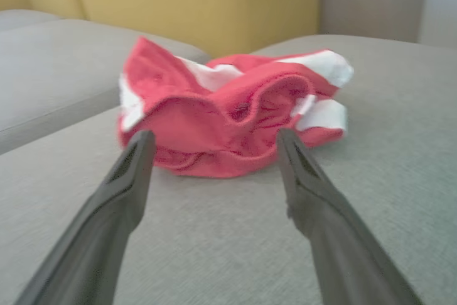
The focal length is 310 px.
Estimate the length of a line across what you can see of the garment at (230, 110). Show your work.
Physical span ≈ 18.5 cm
Edges: (121, 103), (346, 119)
Apparent span = √((346 − 121)² + (119 − 103)²) = 226 px
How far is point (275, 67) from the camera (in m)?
0.261
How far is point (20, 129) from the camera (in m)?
0.524
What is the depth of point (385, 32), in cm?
79.9
